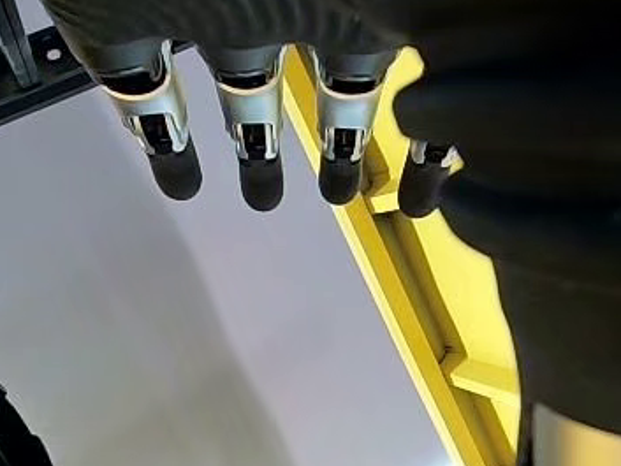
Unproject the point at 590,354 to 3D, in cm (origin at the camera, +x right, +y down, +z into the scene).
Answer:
(3.0, 1.3, 5.9)

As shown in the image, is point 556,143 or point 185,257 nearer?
point 556,143

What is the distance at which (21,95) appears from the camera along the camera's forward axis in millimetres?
458

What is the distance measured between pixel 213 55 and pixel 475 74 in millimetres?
86

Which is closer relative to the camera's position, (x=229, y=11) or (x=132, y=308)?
(x=229, y=11)

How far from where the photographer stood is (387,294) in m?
0.518

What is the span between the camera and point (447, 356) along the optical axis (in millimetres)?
543

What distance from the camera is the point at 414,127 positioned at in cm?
7.2

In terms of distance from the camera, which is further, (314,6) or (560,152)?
(314,6)

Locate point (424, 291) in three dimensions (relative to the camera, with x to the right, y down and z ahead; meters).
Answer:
(0.111, 0.057, 0.540)

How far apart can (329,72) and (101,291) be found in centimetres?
72.5

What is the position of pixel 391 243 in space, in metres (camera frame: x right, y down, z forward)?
(0.076, 0.011, 0.532)

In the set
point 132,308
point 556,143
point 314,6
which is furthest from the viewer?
point 132,308

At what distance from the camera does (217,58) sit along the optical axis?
13.8cm

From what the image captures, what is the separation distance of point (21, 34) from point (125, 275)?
47.9 cm

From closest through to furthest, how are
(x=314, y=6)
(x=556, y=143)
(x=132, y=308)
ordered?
1. (x=556, y=143)
2. (x=314, y=6)
3. (x=132, y=308)

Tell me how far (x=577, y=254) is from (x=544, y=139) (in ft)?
0.038

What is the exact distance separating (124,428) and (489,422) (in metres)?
0.538

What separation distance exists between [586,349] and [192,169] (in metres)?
0.143

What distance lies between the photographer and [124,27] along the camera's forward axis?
9.0 centimetres

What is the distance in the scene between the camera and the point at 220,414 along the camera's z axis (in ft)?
2.795

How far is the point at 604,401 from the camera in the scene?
0.060 m

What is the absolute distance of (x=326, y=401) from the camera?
93.2 cm
